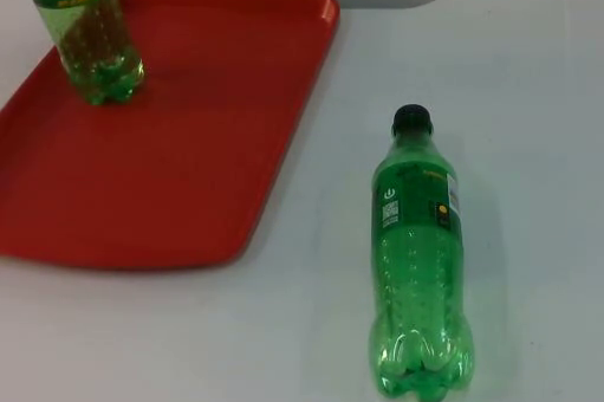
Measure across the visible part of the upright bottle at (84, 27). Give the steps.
True size: about 5.9 cm
Opposite edges: (53, 40), (121, 12)
Size in the image = sqrt((121 - 53)^2 + (40 - 12)^2) = 74 px
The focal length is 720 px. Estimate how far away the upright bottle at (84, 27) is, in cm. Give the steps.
Distance from the camera = focal length * true size / size in the image = 720 * 5.9 / 74 = 57.4 cm
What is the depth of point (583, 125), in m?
0.588
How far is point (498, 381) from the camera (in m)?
0.442
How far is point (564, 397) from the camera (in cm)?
43.2
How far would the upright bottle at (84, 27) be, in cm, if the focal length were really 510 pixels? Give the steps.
Distance from the camera = focal length * true size / size in the image = 510 * 5.9 / 74 = 40.7 cm
